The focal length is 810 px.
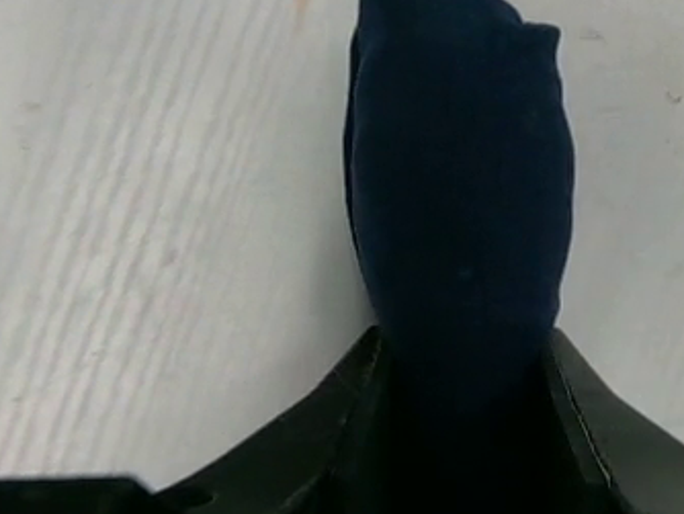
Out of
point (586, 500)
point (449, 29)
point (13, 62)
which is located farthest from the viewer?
point (13, 62)

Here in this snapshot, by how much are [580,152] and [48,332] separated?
0.107 m

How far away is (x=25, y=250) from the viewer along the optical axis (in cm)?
15.8

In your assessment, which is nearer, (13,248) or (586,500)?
(586,500)

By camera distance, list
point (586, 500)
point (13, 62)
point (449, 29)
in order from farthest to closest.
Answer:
point (13, 62) → point (449, 29) → point (586, 500)

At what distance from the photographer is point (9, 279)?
15.8cm

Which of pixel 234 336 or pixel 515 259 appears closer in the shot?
pixel 515 259

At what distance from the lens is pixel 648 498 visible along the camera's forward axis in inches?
2.99

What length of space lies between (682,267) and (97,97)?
0.120 meters

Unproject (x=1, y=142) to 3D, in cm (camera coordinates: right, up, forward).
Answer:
(-6.1, 2.1, 15.6)

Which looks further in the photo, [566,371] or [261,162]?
[261,162]

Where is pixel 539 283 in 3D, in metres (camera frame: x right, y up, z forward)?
(0.030, -0.004, 0.121)

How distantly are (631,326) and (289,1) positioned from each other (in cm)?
9.5

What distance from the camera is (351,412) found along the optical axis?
0.106 meters

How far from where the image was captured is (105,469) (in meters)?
0.162

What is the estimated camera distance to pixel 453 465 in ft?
0.394

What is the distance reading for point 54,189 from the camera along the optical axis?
0.157 m

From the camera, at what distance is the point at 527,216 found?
11.9 centimetres

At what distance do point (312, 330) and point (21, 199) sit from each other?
0.058m

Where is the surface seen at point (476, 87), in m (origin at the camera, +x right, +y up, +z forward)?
(0.020, 0.025, 0.117)

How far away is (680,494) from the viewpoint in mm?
76

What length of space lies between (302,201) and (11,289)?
0.055 meters
